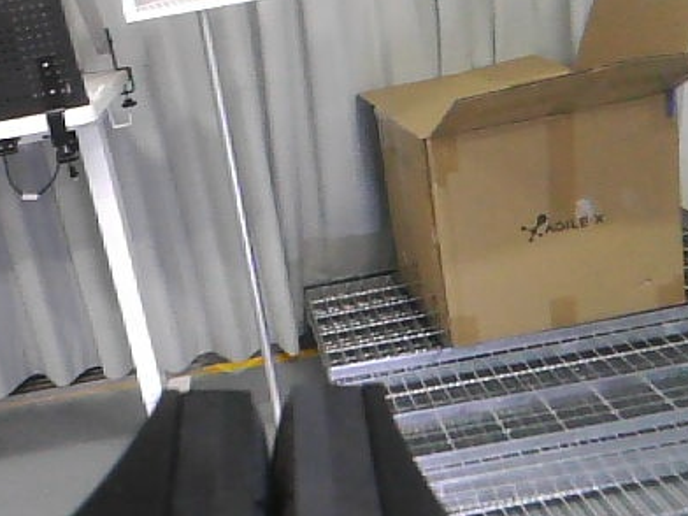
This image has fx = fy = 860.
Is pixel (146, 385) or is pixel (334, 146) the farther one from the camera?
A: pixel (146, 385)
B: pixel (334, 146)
B
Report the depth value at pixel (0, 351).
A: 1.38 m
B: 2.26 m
B
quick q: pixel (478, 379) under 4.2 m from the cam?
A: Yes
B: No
A
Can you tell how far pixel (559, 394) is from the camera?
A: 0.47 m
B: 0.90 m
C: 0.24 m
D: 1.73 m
D
